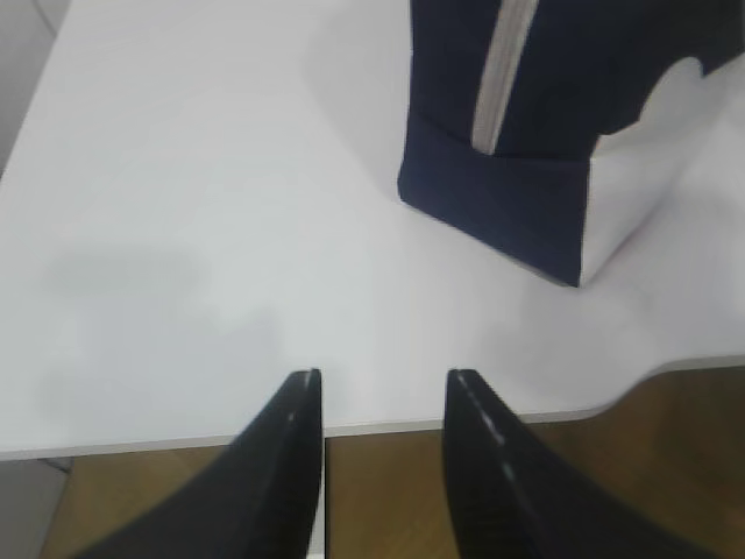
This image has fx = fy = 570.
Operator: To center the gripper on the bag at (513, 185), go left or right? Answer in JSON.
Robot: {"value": "right"}
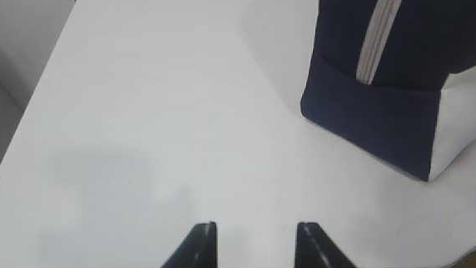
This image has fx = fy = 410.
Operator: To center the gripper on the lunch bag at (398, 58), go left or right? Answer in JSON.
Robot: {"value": "right"}
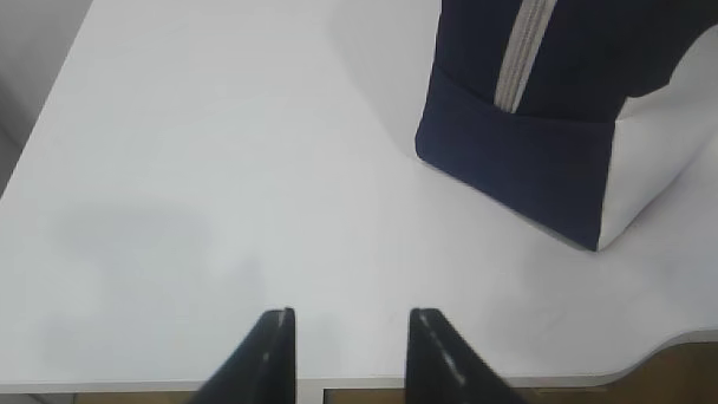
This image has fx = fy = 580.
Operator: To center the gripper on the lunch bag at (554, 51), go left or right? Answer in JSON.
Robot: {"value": "right"}
